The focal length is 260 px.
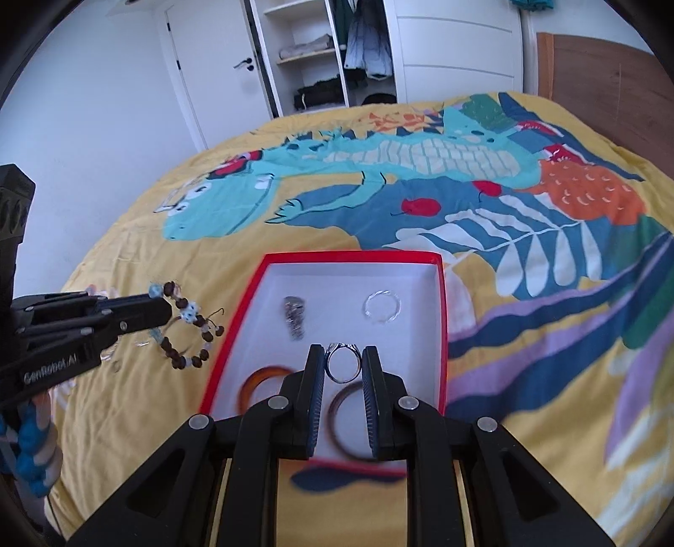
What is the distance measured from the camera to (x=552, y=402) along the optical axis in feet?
0.506

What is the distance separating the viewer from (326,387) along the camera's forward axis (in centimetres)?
22.5

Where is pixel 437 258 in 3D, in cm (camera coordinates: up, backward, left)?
(2.9, -25.4, -9.8)

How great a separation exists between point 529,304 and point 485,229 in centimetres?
12.8

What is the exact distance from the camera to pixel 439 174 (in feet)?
1.404

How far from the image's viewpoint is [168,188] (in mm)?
739

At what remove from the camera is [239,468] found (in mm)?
46

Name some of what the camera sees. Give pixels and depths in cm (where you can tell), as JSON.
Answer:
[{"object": "bracelet", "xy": [192, 332]}, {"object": "small ring", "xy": [343, 364]}, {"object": "silver ring", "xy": [381, 306]}, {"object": "box", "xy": [440, 336], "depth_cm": 20.7}, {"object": "orange bangle", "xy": [261, 385]}]

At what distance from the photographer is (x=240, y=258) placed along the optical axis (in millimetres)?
366

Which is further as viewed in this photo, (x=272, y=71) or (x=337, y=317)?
(x=272, y=71)

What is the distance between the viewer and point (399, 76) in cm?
99.2

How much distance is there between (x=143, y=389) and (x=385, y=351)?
0.308m

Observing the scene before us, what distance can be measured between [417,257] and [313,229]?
174mm

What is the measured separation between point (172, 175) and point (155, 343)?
3.019 ft

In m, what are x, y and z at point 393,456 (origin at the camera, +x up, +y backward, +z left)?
(-0.048, -0.062, -0.014)

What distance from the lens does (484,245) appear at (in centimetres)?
29.1

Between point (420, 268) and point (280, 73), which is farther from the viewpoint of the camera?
point (280, 73)
